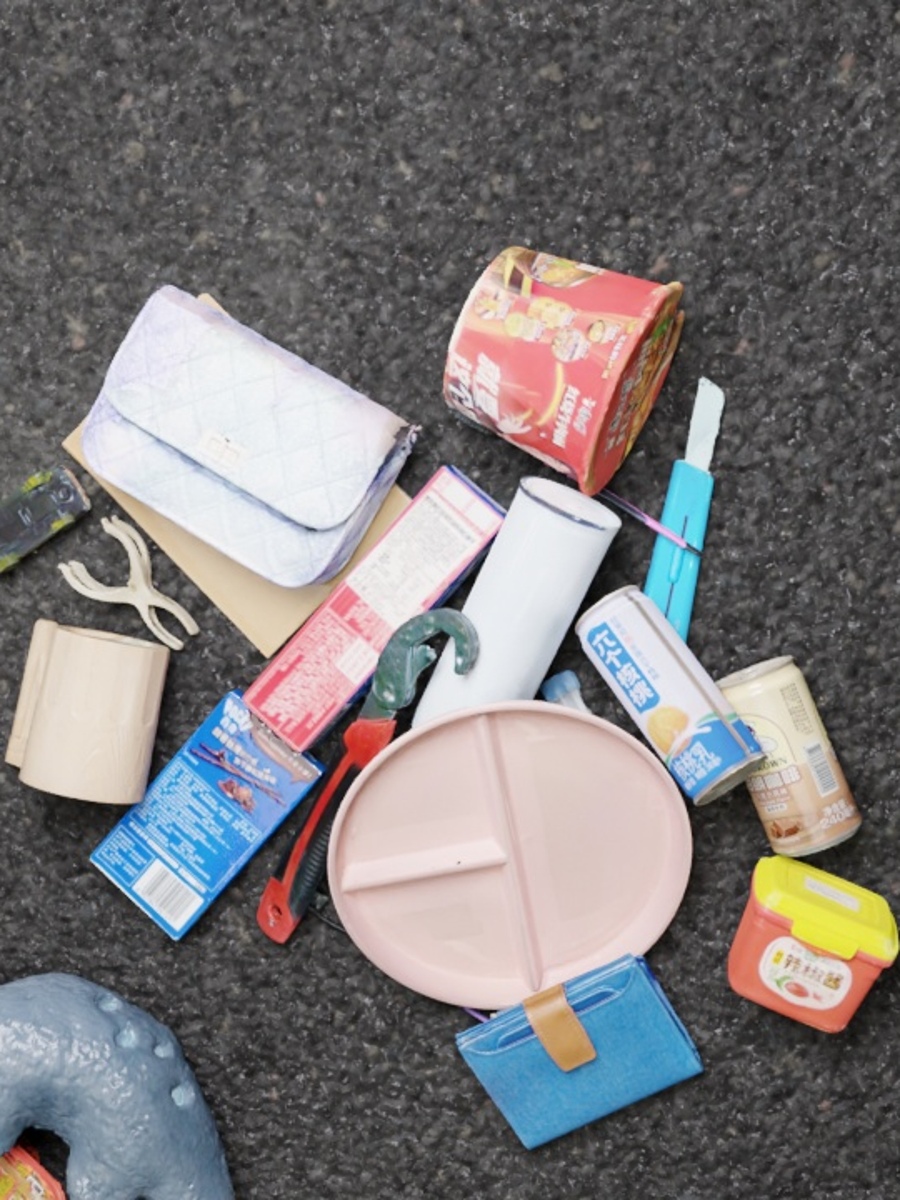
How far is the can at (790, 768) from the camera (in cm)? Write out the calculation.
Edge pixels: (750, 666), (823, 851)
Physical span ≈ 12.5 cm
Span in the image = sqrt((823 - 750)^2 + (851 - 666)^2) = 199 px
Focal length ≈ 1530 px
Depth = focal length * physical span / span in the image = 1530 * 12.5 / 199 = 96.1 cm
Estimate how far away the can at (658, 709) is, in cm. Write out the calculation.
Edge pixels: (603, 597), (736, 786)
Physical span ≈ 14.3 cm
Span in the image = sqrt((736 - 603)^2 + (786 - 597)^2) = 231 px
Depth = focal length * physical span / span in the image = 1530 * 14.3 / 231 = 94.7 cm
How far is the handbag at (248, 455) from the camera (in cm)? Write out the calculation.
Edge pixels: (109, 363), (370, 524)
Physical span ≈ 19.9 cm
Span in the image = sqrt((370 - 109)^2 + (524 - 363)^2) = 307 px
Depth = focal length * physical span / span in the image = 1530 * 19.9 / 307 = 99.2 cm
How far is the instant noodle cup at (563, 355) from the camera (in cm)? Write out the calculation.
Edge pixels: (677, 282), (581, 491)
Physical span ≈ 14.2 cm
Span in the image = sqrt((677 - 581)^2 + (491 - 282)^2) = 230 px
Depth = focal length * physical span / span in the image = 1530 * 14.2 / 230 = 94.5 cm
